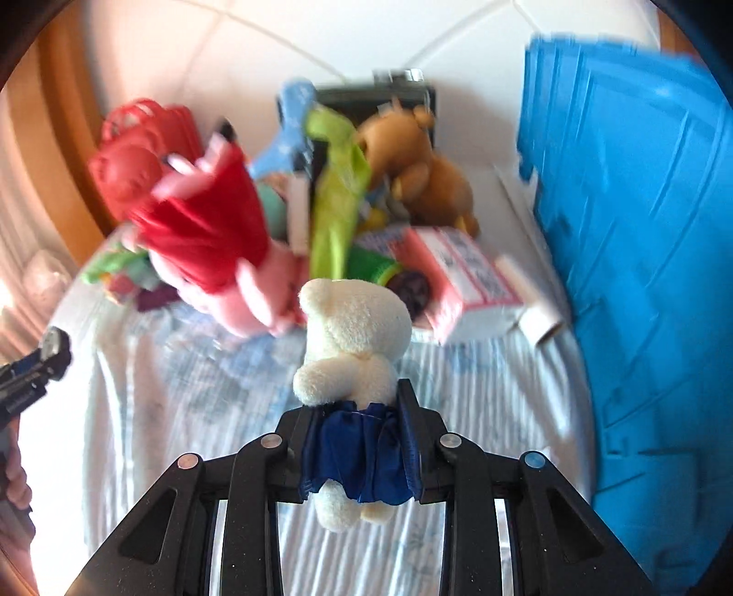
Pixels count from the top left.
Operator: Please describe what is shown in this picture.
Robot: A black gripper holds a white plush toy in front of a pile of stuffed toys and other items on a pale, striped cloth, with a large blue plastic container on the right.
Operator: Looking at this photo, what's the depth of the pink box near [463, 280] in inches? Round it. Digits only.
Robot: 9
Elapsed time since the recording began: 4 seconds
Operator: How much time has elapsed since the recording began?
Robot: 4 seconds
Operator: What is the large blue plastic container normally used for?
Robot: Storing or carrying items
